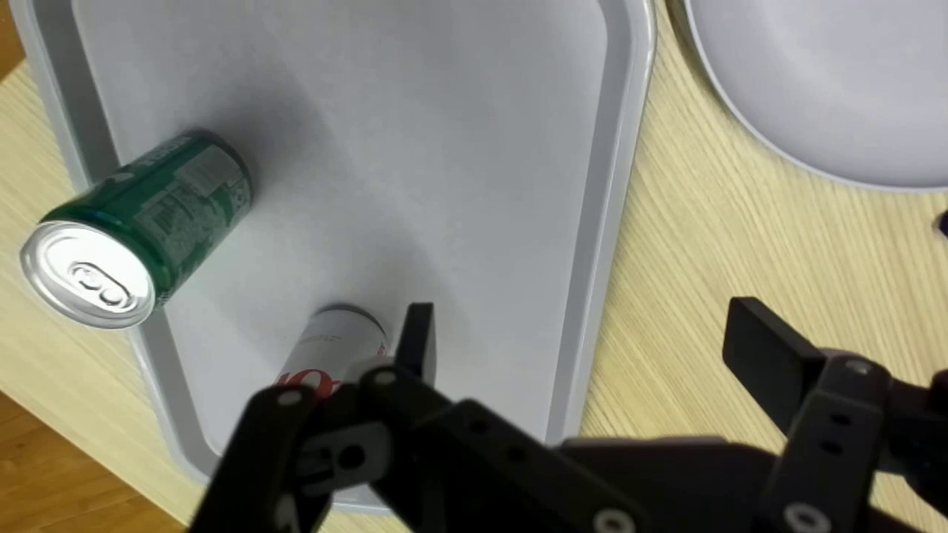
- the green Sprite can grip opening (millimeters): 56
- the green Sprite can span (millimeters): 110
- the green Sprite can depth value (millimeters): 237
